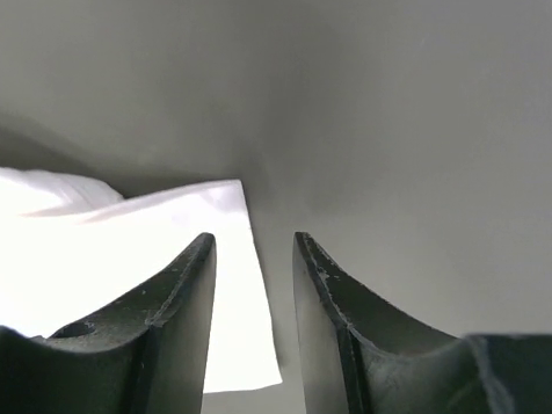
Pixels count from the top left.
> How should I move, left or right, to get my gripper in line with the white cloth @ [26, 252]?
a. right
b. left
b
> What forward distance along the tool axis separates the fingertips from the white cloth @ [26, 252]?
0.9 cm
